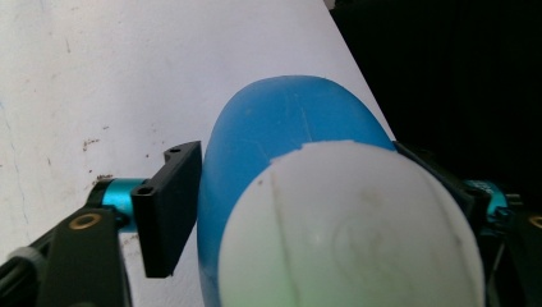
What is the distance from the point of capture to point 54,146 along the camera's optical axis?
0.231 metres

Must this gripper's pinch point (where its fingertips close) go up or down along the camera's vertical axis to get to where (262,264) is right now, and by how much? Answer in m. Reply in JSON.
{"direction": "down", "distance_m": 0.017}

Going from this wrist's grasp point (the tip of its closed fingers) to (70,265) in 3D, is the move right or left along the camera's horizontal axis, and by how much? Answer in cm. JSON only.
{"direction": "left", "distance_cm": 5.4}

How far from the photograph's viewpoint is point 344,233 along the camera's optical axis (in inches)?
2.43

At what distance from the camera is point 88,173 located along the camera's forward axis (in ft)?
0.742

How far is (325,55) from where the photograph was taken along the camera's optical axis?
256 mm

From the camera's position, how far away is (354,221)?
2.49 inches

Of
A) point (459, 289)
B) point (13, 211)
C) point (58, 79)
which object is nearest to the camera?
point (459, 289)

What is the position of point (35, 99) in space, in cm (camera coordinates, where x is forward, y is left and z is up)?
(24.1, 20.7, 4.8)

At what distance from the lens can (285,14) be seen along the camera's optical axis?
266mm

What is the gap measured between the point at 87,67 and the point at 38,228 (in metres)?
0.142

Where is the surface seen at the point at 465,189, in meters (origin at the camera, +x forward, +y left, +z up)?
(0.086, -0.060, -0.011)

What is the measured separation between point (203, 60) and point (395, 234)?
23.4cm

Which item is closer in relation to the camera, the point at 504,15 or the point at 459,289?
the point at 459,289

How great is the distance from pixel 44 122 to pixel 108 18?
112 millimetres

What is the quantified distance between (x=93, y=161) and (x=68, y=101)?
62 millimetres

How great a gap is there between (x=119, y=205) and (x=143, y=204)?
1.2cm

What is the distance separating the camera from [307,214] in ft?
0.211

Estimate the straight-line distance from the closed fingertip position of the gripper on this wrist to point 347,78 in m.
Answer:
0.168

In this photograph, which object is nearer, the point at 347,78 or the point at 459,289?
the point at 459,289

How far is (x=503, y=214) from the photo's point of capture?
0.270 ft

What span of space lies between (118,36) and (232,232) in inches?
10.41

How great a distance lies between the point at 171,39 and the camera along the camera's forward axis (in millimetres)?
257

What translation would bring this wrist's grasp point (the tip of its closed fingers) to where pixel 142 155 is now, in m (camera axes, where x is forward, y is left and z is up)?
(0.117, 0.117, 0.006)

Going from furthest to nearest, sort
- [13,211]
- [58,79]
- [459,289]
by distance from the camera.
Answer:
1. [58,79]
2. [13,211]
3. [459,289]

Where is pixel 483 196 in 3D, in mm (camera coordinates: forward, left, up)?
(82, -64, -13)

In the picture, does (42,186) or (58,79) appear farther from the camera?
(58,79)
